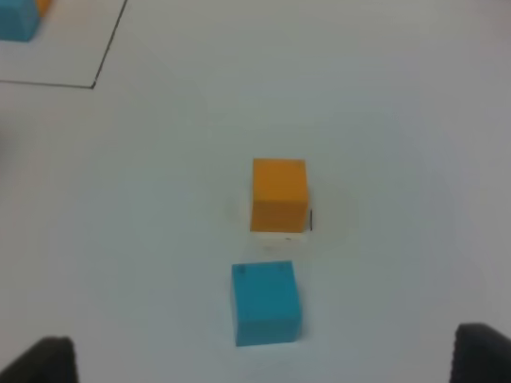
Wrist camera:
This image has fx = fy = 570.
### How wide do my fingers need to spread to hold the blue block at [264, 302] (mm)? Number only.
42

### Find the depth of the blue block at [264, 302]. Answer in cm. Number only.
35.8

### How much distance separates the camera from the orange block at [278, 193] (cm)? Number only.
40.9

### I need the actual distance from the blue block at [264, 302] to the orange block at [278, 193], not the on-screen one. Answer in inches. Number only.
3.5

